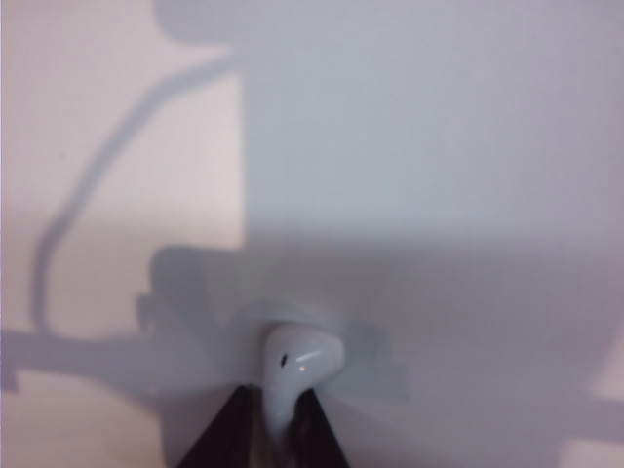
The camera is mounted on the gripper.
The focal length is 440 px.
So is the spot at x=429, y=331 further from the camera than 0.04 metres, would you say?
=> yes
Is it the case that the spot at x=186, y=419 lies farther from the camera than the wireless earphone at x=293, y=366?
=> yes
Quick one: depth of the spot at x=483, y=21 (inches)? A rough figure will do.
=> Looks like 3 inches.
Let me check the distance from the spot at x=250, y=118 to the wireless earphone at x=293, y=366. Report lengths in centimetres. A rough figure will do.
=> Roughly 5 centimetres.
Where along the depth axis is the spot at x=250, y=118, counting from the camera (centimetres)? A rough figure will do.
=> 9 centimetres from the camera.
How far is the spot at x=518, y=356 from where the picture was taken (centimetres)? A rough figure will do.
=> The spot at x=518, y=356 sits about 9 centimetres away.
